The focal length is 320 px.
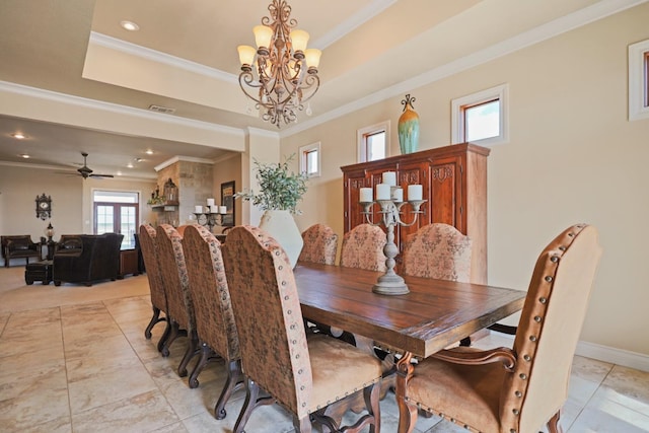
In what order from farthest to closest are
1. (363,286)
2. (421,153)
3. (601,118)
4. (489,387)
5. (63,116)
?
1. (63,116)
2. (421,153)
3. (601,118)
4. (363,286)
5. (489,387)

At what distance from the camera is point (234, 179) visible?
23.9 ft

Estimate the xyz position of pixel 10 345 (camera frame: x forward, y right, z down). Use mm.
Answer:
(3008, -2923, 1199)

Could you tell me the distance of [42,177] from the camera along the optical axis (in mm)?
9562

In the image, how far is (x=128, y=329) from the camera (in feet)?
11.5

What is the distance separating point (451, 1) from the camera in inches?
110

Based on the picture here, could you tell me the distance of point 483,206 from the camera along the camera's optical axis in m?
3.30

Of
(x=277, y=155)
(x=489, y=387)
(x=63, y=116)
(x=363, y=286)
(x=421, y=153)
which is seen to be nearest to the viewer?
(x=489, y=387)

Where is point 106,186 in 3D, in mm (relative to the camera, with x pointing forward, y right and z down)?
(10695, -7202, -1007)

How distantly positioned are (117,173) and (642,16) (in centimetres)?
1243

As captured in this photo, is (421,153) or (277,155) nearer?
(421,153)

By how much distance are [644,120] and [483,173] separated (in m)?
1.21

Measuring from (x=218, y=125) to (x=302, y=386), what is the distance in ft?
17.5

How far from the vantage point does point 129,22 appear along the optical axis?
11.7 ft

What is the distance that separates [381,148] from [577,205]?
2406 mm

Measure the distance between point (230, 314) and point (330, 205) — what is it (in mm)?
3530

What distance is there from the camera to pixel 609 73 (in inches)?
103

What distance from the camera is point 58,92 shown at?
170 inches

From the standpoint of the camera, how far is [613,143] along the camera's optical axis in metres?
2.61

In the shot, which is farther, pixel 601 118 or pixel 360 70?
pixel 360 70

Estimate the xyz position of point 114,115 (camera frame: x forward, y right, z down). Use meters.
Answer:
(4.79, -3.12, -1.50)

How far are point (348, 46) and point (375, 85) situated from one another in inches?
25.2

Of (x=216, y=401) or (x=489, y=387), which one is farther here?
(x=216, y=401)
